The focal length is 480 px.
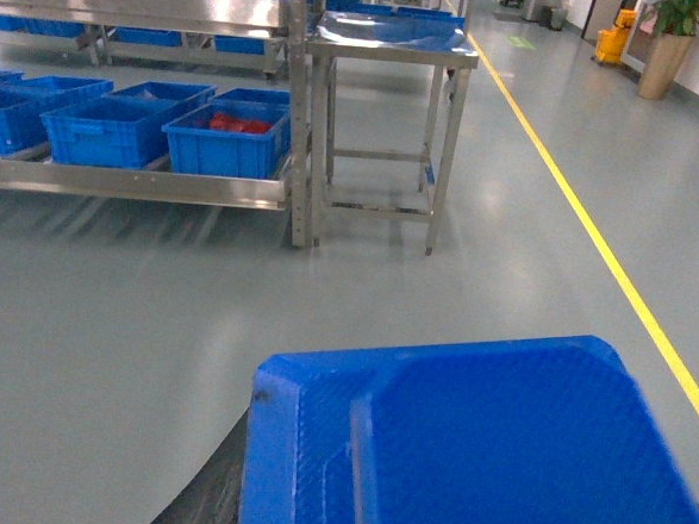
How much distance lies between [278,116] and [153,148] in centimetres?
50.3

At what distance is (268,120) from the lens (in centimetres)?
199.0

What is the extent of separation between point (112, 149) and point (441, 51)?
1.136 m

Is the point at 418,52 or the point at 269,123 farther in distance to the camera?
the point at 269,123

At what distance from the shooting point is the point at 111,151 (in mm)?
1671

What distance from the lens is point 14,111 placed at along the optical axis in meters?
1.708

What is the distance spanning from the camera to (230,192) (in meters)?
1.660

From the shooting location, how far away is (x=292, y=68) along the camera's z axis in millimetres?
1519

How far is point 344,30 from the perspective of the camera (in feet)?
5.680

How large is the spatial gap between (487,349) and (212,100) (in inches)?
83.96

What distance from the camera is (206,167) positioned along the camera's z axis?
1.648 metres

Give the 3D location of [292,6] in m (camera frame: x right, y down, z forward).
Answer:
(-0.166, -0.745, 1.430)

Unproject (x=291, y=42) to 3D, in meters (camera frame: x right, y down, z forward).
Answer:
(-0.175, -0.662, 1.476)

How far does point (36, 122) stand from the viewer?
5.979 feet

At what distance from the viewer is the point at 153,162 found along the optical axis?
5.640 feet

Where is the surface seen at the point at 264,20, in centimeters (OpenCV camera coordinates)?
(-23.0, -65.9, 134.1)

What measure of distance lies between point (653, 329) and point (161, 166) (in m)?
1.828

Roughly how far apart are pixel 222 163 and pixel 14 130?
29.17 inches

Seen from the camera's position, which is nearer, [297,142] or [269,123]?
[297,142]

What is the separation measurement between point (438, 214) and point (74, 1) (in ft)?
4.293
